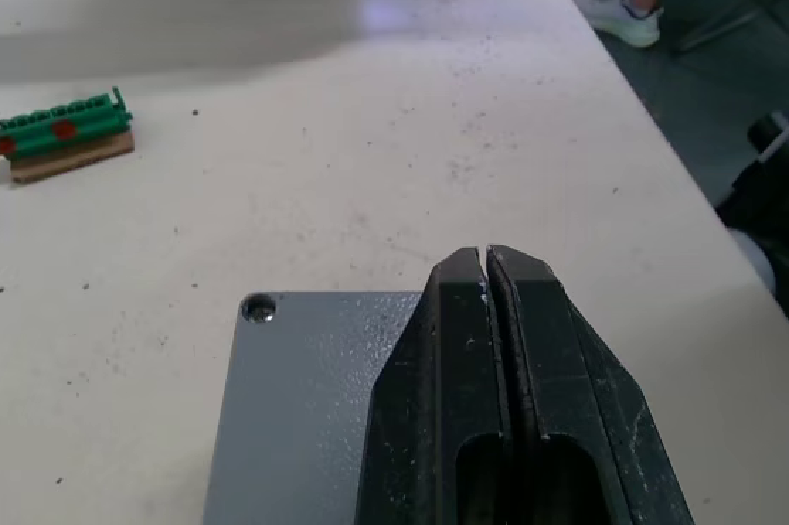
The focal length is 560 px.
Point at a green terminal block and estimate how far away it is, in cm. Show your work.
Position in the image: (43, 132)
Edges: (55, 108), (66, 146)
Size in the image = √((66 − 55)² + (146 − 108)²) = 40 px
Physical size ≈ 1.5 cm
Depth = focal length × physical size ÷ size in the image = 560 × 1.5 ÷ 40 = 21.0 cm
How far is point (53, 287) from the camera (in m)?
0.181
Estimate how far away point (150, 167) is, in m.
0.217
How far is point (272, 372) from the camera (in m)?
0.117
